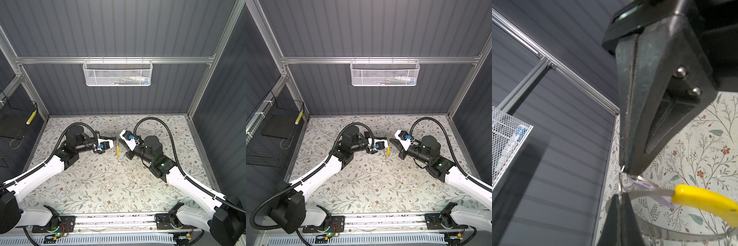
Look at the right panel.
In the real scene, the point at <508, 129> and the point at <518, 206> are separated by 0.222 m, point to point.
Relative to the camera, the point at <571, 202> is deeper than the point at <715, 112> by 0.156 m.
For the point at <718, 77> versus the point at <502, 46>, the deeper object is the point at <502, 46>.
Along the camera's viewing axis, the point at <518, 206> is 0.426 m out.
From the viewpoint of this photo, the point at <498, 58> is 0.552 m away.
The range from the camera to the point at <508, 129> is 0.395 m.
